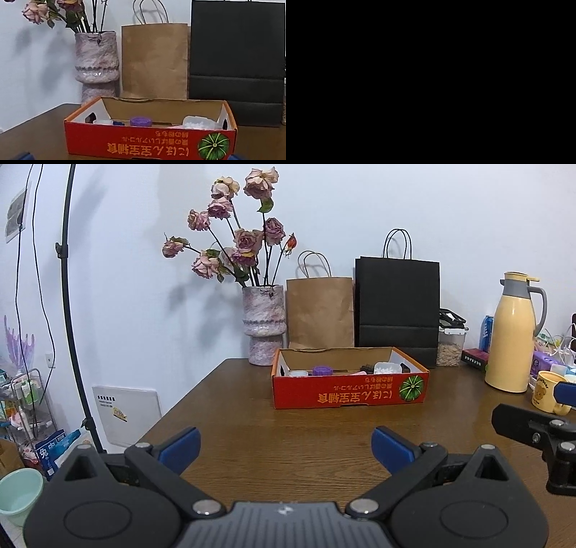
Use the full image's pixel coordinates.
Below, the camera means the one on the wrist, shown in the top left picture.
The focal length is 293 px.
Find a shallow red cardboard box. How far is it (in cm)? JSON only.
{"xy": [150, 147], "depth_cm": 53.7}
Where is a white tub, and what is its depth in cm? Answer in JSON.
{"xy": [196, 120], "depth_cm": 59.4}
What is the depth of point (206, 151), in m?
0.516
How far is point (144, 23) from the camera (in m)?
0.895
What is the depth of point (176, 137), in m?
0.521
